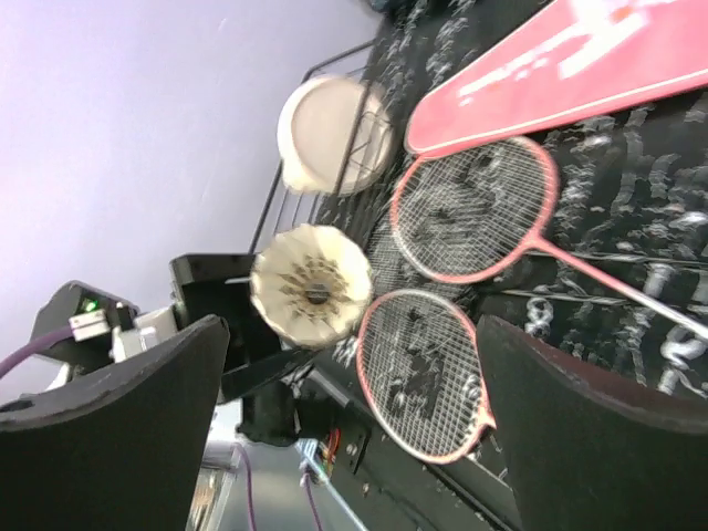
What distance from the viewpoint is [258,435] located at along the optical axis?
578mm

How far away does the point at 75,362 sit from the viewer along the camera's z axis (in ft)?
1.082

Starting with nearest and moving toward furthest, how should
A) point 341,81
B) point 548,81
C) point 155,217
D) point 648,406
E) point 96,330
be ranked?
point 648,406 → point 96,330 → point 548,81 → point 341,81 → point 155,217

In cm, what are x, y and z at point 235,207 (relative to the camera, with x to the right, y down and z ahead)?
(-23.5, -12.0, 82.6)

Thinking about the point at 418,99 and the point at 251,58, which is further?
the point at 251,58

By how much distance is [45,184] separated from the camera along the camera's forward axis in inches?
26.10

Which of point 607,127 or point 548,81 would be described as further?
point 548,81

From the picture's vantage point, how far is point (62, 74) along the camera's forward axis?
2.118 feet

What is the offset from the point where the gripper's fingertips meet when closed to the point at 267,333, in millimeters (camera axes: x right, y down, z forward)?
(-79, 37, 237)

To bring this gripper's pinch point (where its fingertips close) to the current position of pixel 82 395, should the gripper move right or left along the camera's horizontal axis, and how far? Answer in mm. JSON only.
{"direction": "left", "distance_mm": 50}

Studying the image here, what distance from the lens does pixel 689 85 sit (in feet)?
1.198

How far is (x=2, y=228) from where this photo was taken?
0.646 meters

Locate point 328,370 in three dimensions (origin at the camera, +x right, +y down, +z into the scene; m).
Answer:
(-0.051, 0.167, 0.727)

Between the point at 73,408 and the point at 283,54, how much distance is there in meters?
0.863

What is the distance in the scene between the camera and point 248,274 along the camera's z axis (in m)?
0.348

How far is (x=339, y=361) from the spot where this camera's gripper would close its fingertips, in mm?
572

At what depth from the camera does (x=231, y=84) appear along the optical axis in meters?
0.777

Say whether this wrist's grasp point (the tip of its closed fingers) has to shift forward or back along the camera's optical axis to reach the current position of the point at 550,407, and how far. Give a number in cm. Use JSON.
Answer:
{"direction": "back", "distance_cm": 5.5}

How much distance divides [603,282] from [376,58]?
65.3 centimetres

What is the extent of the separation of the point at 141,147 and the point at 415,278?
1.668 feet

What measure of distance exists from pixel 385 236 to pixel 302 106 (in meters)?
0.233

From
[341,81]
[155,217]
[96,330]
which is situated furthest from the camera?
[155,217]

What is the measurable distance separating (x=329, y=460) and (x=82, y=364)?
1.407ft

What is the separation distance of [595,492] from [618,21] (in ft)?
1.613

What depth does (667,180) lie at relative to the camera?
1.236 feet

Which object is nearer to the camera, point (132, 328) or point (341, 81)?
point (132, 328)

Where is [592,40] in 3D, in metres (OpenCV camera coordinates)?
(0.239, -0.235, 0.438)
